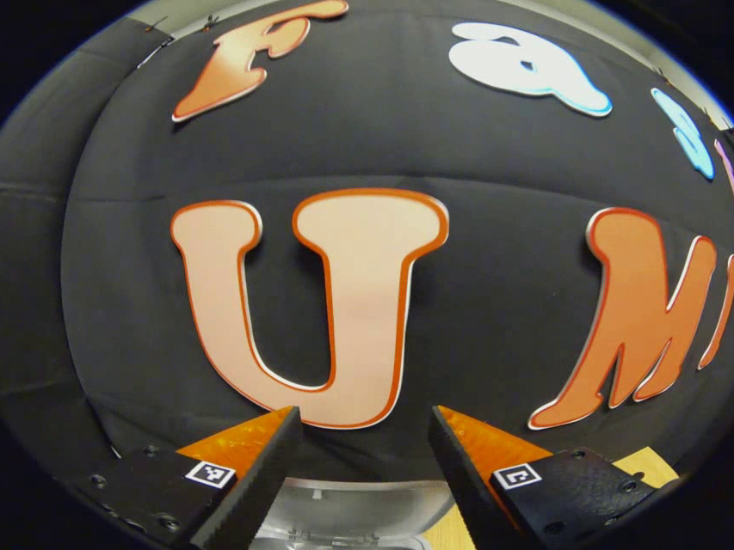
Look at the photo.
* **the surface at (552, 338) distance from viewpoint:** 26 cm
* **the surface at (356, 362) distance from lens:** 29 cm
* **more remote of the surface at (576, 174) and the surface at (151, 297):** The surface at (151, 297)
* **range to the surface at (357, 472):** 34 cm
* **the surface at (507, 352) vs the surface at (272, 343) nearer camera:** The surface at (507, 352)
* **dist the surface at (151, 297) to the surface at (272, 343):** 27 cm
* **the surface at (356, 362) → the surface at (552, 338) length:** 23 cm
